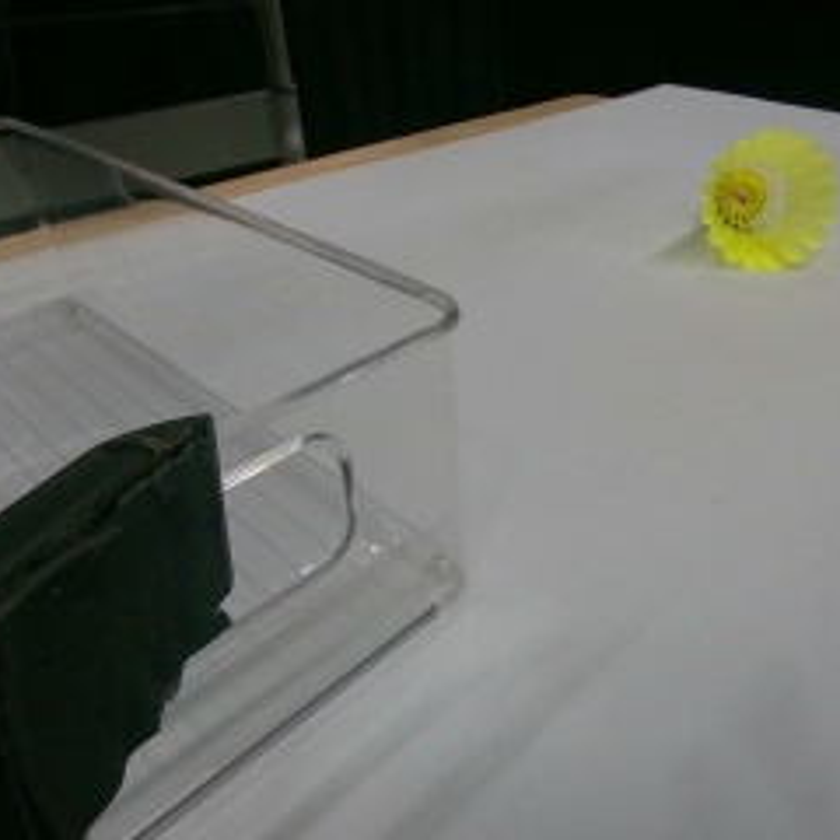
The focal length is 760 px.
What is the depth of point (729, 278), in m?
0.355
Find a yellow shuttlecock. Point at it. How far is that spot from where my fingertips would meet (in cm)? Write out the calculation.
Where the fingertips would meet: at (593, 470), depth ≈ 11.4 cm
Yellow shuttlecock: at (771, 190), depth ≈ 36.3 cm
Ahead = object depth − fingertip depth = 36.3 − 11.4 = 24.9 cm
Right of the fingertips ≈ 10.7 cm
Down from the fingertips ≈ -11.8 cm
Distance = √(ahead² + right² + down²) = √(24.9² + 10.7² + (-11.8)²) = 29.6 cm
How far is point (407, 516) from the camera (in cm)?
16.8
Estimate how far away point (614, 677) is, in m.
0.176
